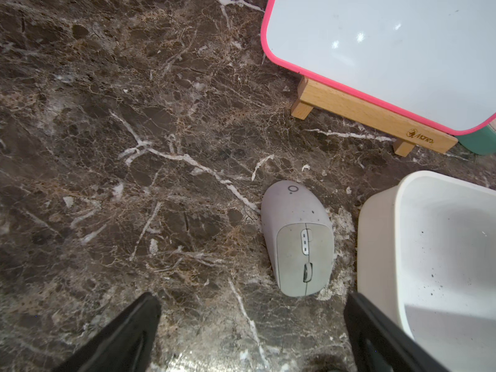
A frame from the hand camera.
the grey mouse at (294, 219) lateral displacement from the gripper axis - Right: 4.0 centimeters.
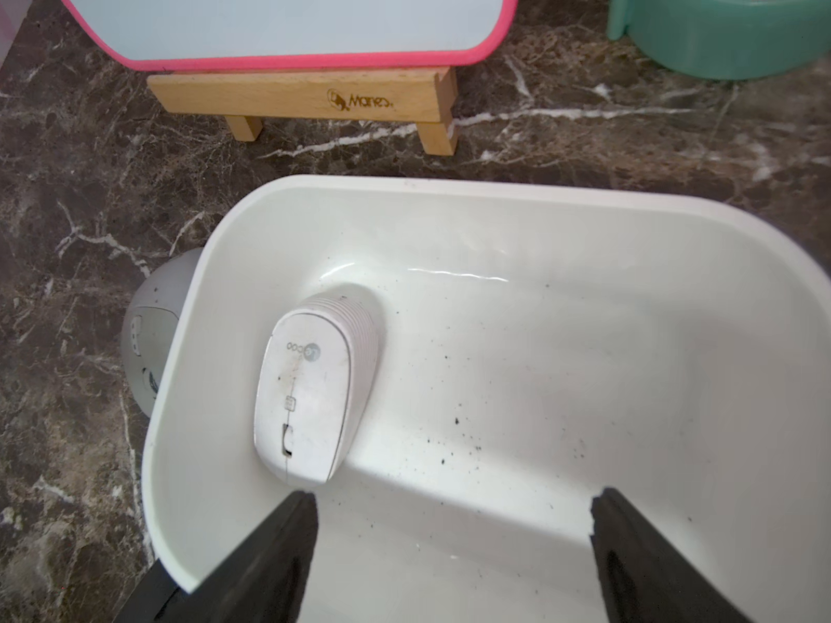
the white mouse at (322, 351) lateral displacement from the gripper axis - Left: 6.6 centimeters.
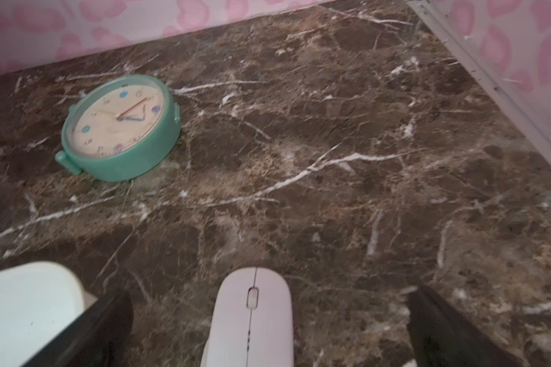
the white mouse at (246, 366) lateral displacement from the gripper axis - Left: 1.2 centimeters.
